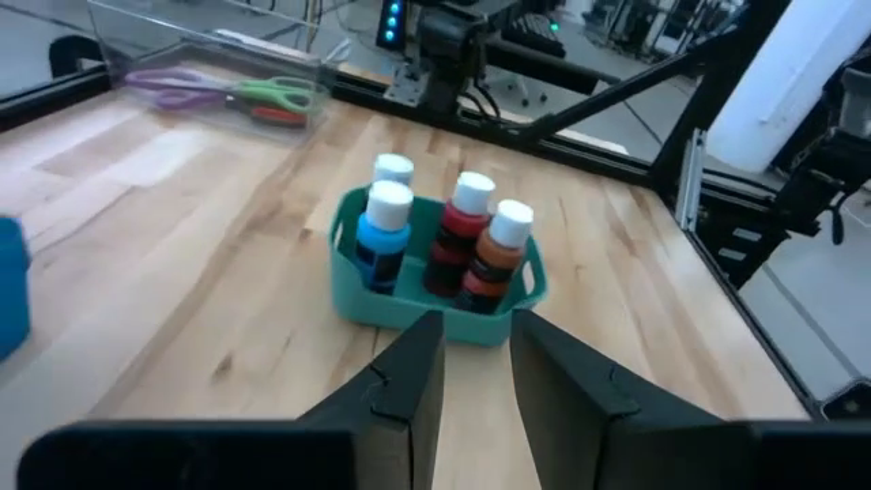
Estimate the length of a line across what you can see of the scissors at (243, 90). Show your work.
True size ≈ 18.5 cm
Opposite edges: (139, 87), (314, 93)
Apparent size = sqrt((314 - 139)^2 + (93 - 87)^2) = 175 px
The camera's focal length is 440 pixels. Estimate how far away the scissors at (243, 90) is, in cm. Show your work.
Distance from the camera = focal length * true size / apparent size = 440 * 18.5 / 175 = 46.5 cm
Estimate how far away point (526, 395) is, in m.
0.093
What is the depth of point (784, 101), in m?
3.604
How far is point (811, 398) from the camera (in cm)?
37.5
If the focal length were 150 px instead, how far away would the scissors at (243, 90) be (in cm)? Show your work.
Distance from the camera = focal length * true size / apparent size = 150 * 18.5 / 175 = 15.9 cm
